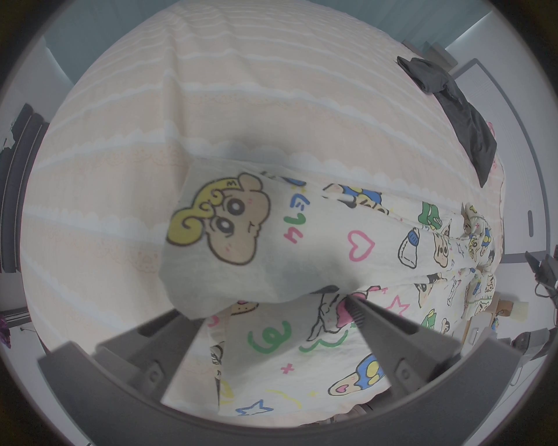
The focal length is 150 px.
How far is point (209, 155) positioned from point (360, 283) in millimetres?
136

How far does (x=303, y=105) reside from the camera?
0.12 meters

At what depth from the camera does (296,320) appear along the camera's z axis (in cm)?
7.0

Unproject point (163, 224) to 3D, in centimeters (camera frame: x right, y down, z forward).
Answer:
(-7.8, 0.0, 8.6)

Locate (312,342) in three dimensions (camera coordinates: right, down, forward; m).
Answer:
(0.018, 0.065, 0.067)

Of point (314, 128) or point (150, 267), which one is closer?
point (150, 267)

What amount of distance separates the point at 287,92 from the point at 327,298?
0.18 metres

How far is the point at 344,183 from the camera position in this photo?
0.12m

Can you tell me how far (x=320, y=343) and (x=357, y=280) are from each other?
44mm

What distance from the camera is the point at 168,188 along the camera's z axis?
0.09m

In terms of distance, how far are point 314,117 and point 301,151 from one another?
44 millimetres

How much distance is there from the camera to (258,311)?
7.6 centimetres

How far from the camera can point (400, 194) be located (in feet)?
0.43

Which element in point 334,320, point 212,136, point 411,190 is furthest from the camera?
point 411,190

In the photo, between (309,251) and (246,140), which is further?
(246,140)

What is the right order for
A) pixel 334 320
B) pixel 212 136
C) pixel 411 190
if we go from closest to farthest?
pixel 334 320 → pixel 212 136 → pixel 411 190

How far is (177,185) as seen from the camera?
0.09 meters

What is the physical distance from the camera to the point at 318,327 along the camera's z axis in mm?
70

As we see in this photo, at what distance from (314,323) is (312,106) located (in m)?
0.18

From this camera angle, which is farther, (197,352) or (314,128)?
(314,128)

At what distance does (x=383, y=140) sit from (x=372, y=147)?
2.8cm

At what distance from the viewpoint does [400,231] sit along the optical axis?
0.310 feet

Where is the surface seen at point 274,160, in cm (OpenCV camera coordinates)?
(-0.3, -4.7, 10.8)
